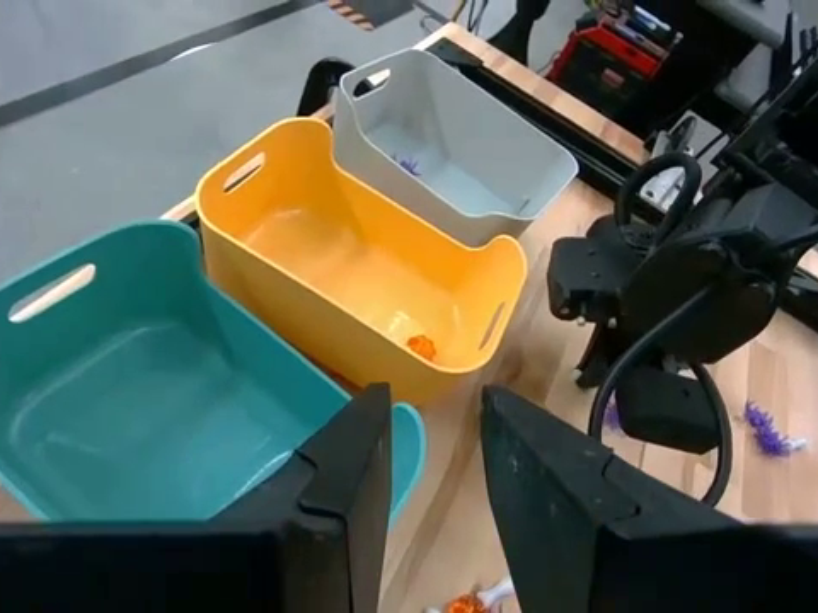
Am I to the right of the orange bin near <389, 300>, meaning I should slide left? (Y/N)
=> Y.
Along the line the hand is pointing, how far ahead of the fingertips does the orange bin near <389, 300> lie (inches)?
=> Approximately 12.0 in.
